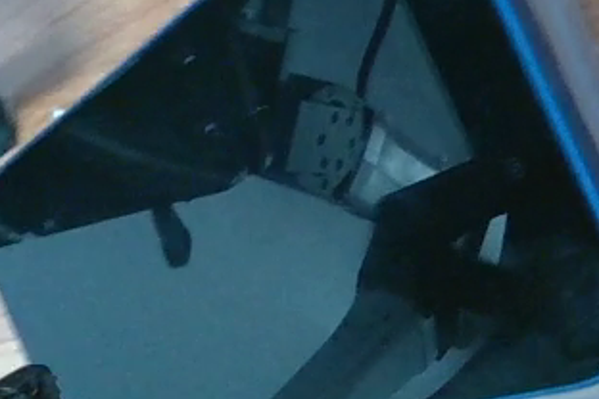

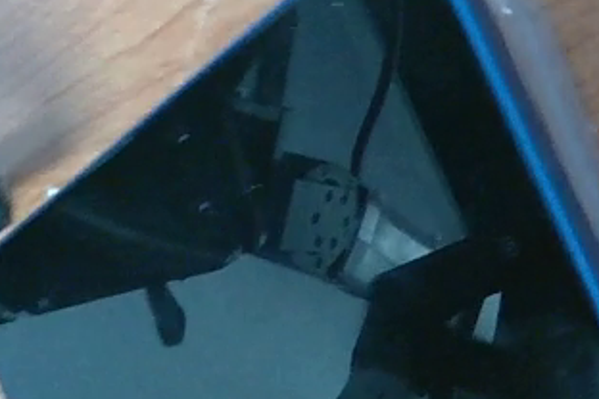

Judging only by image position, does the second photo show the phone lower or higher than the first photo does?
Lower
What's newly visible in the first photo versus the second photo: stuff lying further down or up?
Down
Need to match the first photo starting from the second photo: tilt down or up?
Down
